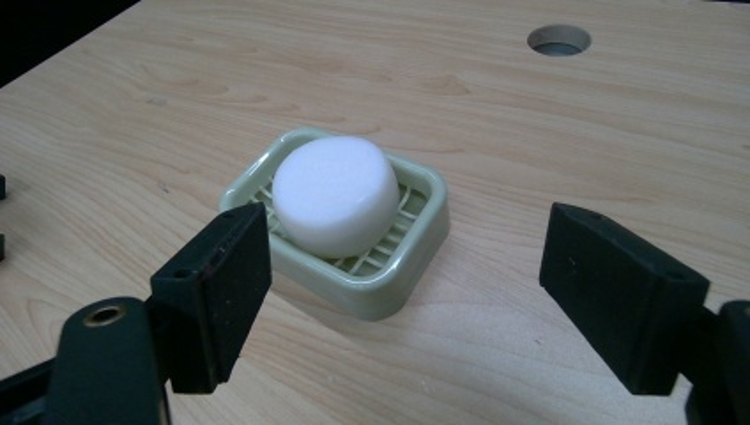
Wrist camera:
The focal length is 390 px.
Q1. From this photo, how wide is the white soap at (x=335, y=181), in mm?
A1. About 64mm

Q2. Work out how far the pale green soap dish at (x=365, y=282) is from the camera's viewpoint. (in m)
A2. About 0.180m

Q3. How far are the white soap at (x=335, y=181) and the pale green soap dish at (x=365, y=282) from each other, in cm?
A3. About 5.3cm

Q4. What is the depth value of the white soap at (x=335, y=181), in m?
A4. About 0.194m

